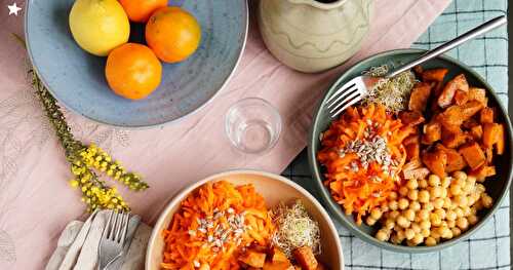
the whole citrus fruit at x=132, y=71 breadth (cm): 5
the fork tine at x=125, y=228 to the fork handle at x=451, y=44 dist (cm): 38
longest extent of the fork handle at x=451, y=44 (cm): 13
